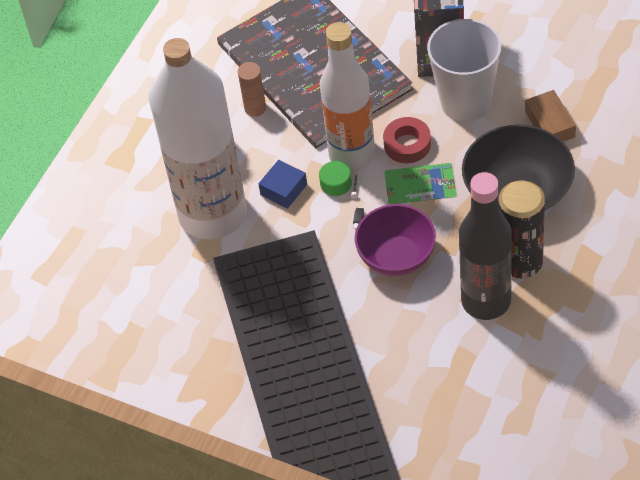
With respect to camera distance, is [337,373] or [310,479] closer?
[310,479]

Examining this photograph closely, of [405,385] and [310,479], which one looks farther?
[405,385]

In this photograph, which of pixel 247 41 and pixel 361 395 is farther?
pixel 247 41

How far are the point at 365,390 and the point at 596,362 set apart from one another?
0.27 m

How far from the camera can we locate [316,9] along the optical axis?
2.47m

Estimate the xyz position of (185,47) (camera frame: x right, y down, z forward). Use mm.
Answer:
(-151, -216, 2055)

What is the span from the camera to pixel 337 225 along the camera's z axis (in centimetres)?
228.0

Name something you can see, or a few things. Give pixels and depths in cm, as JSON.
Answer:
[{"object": "bowl", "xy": [395, 239], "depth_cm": 225.5}, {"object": "cylinder", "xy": [252, 89], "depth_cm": 234.7}]

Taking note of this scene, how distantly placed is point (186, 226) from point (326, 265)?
18.7 cm

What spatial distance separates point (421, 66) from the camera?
2389 mm

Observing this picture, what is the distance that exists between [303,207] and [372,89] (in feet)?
0.65

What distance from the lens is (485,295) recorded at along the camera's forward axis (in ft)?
7.02

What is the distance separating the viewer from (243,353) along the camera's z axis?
216.6cm

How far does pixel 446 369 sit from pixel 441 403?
4.6cm

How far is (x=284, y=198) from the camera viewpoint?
2285 mm

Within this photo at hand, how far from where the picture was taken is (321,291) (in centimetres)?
220.4

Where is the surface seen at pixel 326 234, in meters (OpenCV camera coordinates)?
(0.008, -0.007, 2.273)

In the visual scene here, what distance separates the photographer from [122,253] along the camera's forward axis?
89.85 inches
